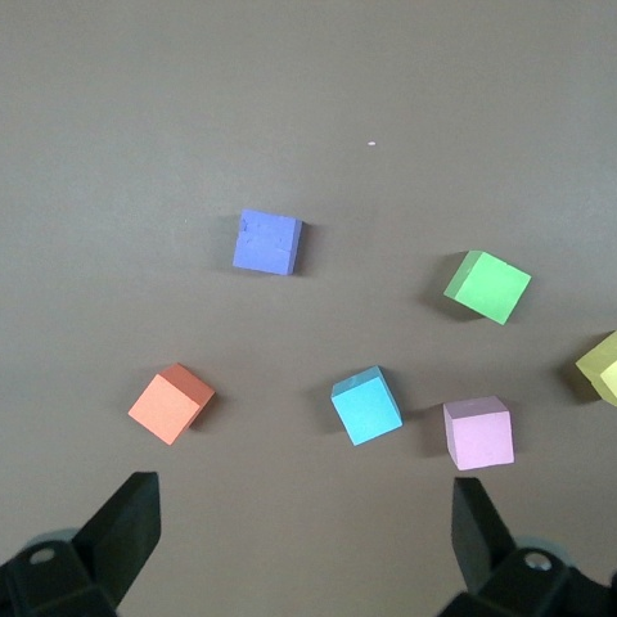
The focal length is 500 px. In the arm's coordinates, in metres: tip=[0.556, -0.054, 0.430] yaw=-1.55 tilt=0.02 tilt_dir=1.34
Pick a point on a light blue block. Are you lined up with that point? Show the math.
Light blue block: at (364, 401)
Going straight down, the gripper lands at: (338, 335)
Gap right in the picture ~ 0.029 m
Gap up in the picture ~ -0.066 m
Picture right, in the arm's axes = (cos(yaw), sin(yaw)) = (cos(-1.55), sin(-1.55)) = (0.021, -1.000)
Picture up, in the arm's axes = (-sin(yaw), cos(yaw)) = (1.000, 0.021)
Move = gap right * picture right + gap up * picture up = 0.029 * (0.021, -1.000) + (-0.066) * (1.000, 0.021) = (-0.065, -0.030) m
Target = tip + move = (0.556, -0.054) + (-0.065, -0.030) = (0.491, -0.084) m
Length of the move = sqrt((-0.065)**2 + (-0.030)**2) = 0.072 m
Lined up (within 0.02 m)? 0.072 >= 0.02, so no
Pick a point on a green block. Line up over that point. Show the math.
Green block: at (486, 286)
Going straight down, the gripper lands at: (338, 335)
Gap right in the picture ~ 0.159 m
Gap up in the picture ~ 0.060 m
Picture right, in the arm's axes = (cos(yaw), sin(yaw)) = (cos(-1.55), sin(-1.55)) = (0.021, -1.000)
Picture up, in the arm's axes = (-sin(yaw), cos(yaw)) = (1.000, 0.021)
Move = gap right * picture right + gap up * picture up = 0.159 * (0.021, -1.000) + 0.060 * (1.000, 0.021) = (0.063, -0.158) m
Target = tip + move = (0.556, -0.054) + (0.063, -0.158) = (0.619, -0.212) m
Length of the move = sqrt(0.063**2 + (-0.158)**2) = 0.170 m
Lined up to begin with (within 0.02 m)? 0.170 >= 0.02, so no
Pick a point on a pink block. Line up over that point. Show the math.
Pink block: at (478, 423)
Going straight down, the gripper lands at: (338, 335)
Gap right in the picture ~ 0.153 m
Gap up in the picture ~ -0.091 m
Picture right, in the arm's axes = (cos(yaw), sin(yaw)) = (cos(-1.55), sin(-1.55)) = (0.021, -1.000)
Picture up, in the arm's axes = (-sin(yaw), cos(yaw)) = (1.000, 0.021)
Move = gap right * picture right + gap up * picture up = 0.153 * (0.021, -1.000) + (-0.091) * (1.000, 0.021) = (-0.088, -0.155) m
Target = tip + move = (0.556, -0.054) + (-0.088, -0.155) = (0.468, -0.209) m
Length of the move = sqrt((-0.088)**2 + (-0.155)**2) = 0.178 m
Lined up to begin with (within 0.02 m)? 0.178 >= 0.02, so no
